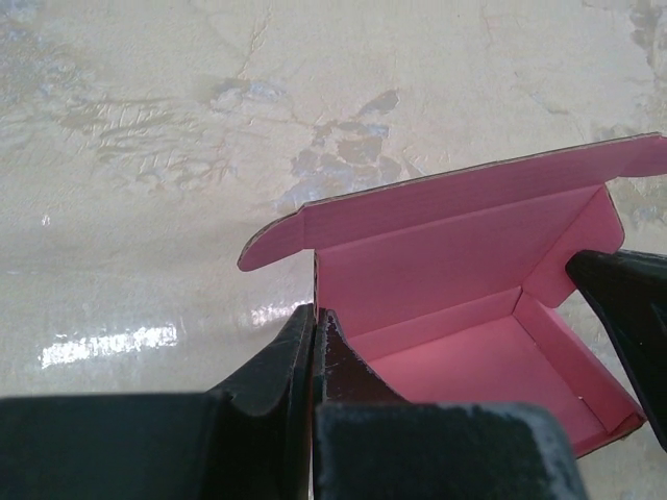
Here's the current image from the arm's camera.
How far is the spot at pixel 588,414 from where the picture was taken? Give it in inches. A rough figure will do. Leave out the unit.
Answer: 8
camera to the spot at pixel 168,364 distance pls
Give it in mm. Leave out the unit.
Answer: 198
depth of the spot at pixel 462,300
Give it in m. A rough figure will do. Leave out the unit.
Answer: 0.20
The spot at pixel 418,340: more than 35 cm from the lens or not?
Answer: no
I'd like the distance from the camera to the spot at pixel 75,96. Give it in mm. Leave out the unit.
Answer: 229
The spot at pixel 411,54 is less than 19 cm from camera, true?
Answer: no
